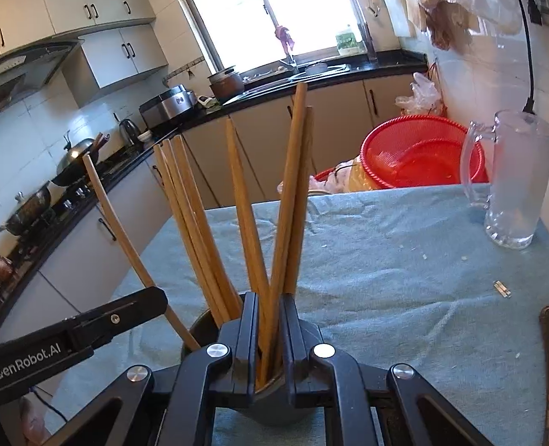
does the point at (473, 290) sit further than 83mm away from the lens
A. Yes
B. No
A

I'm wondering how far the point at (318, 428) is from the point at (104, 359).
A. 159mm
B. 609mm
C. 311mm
C

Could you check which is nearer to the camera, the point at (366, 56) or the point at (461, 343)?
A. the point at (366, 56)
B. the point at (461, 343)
B

